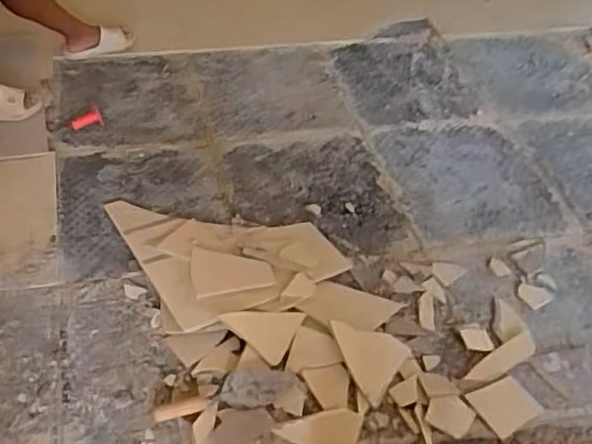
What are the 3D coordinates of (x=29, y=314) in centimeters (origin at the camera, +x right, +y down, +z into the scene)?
(-64.8, 22.8, 140.2)

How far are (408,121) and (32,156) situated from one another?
47.86 inches

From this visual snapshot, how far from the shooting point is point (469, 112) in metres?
2.21

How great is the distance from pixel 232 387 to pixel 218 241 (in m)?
0.41

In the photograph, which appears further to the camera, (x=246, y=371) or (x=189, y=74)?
(x=189, y=74)

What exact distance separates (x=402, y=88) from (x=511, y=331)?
37.20 inches

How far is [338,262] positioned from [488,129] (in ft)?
2.67

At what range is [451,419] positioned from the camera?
1450 mm

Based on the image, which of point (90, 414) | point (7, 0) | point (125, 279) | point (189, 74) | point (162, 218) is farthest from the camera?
point (189, 74)

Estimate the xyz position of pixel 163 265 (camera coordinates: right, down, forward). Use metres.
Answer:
(-0.347, 0.112, 1.559)

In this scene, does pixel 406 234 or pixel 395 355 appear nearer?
pixel 395 355

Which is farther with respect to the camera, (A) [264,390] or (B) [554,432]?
(B) [554,432]

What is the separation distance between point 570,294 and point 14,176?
5.070 feet

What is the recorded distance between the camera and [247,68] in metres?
2.21

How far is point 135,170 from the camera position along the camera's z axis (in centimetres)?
178.6

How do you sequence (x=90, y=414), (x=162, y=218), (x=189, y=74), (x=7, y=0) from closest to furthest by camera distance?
1. (x=90, y=414)
2. (x=162, y=218)
3. (x=7, y=0)
4. (x=189, y=74)

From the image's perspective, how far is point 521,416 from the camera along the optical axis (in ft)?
4.89

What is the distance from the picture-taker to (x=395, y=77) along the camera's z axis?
2268 millimetres

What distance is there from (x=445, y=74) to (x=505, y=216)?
64.7cm

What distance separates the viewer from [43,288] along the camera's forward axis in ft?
4.76

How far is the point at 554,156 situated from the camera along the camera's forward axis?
211.0 centimetres

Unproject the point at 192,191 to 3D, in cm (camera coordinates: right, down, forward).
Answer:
(-30.8, -9.0, 178.9)

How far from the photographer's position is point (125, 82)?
207.7cm
